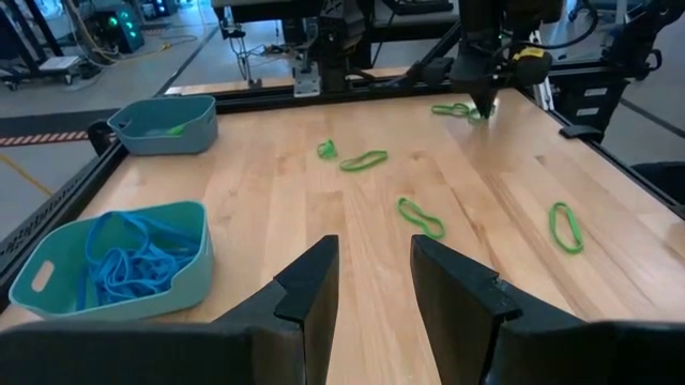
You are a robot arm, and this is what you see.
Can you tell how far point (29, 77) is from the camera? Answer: 349.5 cm
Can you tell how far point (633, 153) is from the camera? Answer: 191.5 cm
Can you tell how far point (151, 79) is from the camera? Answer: 345.3 cm
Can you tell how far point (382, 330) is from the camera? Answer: 30.1 cm
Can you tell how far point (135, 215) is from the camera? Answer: 35.4 cm
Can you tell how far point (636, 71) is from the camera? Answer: 69.4 cm
